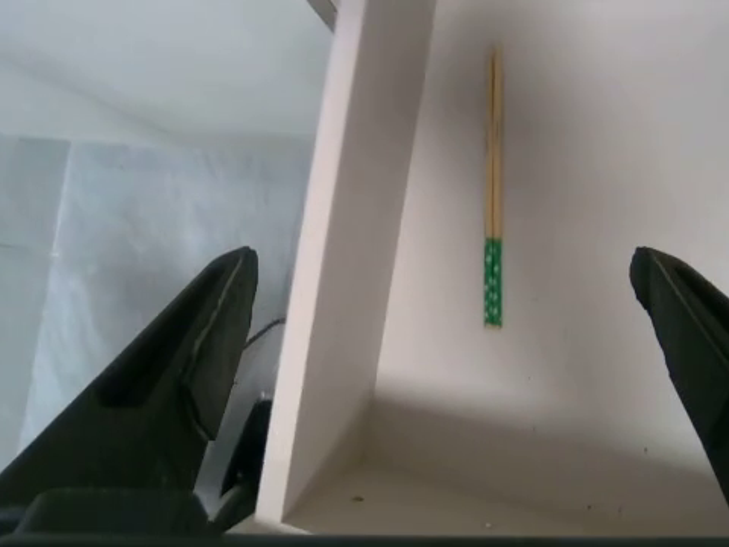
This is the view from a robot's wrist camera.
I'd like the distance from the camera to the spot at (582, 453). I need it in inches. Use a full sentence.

In this image, the depth of the spot at (582, 453) is roughly 14.0 in.

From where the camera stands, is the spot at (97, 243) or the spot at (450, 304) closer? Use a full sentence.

Of the spot at (97, 243) and the spot at (450, 304), the camera is closer to the spot at (450, 304).

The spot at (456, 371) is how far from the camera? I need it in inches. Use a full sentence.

From the lens, the spot at (456, 371) is about 15.8 in away.

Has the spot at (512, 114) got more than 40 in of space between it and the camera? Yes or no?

no

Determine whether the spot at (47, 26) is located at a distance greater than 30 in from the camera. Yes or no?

no

